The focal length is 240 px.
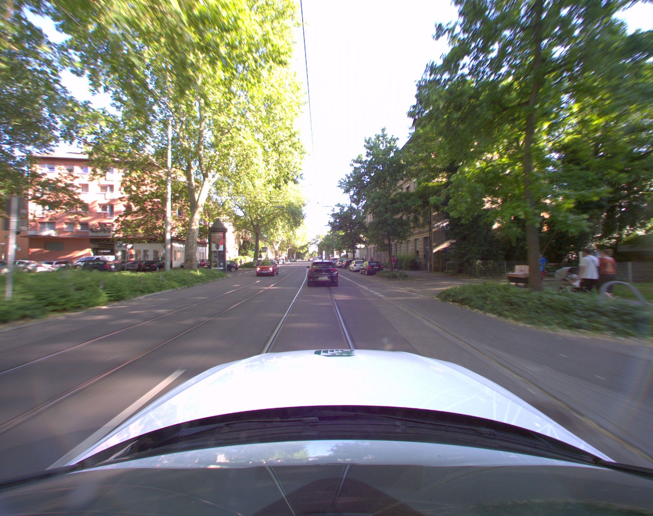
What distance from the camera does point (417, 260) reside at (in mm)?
26454

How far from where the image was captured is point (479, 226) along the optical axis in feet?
57.4

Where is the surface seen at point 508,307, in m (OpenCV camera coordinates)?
(4.83, 1.36, 6.64)

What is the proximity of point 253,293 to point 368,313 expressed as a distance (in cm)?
601

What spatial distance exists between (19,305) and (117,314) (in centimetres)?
419

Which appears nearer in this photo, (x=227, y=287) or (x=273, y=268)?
(x=227, y=287)

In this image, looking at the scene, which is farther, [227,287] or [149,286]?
[227,287]

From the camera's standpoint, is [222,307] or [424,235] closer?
[222,307]

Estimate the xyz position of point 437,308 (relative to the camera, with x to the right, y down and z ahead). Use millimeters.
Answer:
(3261, 1559, 7469)

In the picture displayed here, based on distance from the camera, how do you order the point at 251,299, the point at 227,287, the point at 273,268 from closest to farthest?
the point at 251,299
the point at 227,287
the point at 273,268

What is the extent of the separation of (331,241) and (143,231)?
4033 cm

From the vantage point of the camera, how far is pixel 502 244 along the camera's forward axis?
61.1ft

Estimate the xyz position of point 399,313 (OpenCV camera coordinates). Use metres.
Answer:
(1.93, 1.57, 6.85)

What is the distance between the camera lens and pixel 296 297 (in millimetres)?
9814

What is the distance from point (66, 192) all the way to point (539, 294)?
33.4 m

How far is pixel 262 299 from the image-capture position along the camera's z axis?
30.4ft

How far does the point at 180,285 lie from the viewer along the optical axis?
13.8 metres

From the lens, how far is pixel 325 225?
36882 mm

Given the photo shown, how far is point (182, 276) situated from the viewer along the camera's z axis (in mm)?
15024

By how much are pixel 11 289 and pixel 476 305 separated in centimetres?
982

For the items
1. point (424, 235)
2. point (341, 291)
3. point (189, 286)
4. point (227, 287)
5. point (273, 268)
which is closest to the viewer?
point (341, 291)

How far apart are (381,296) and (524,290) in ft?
15.3

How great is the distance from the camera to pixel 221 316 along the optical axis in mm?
6570
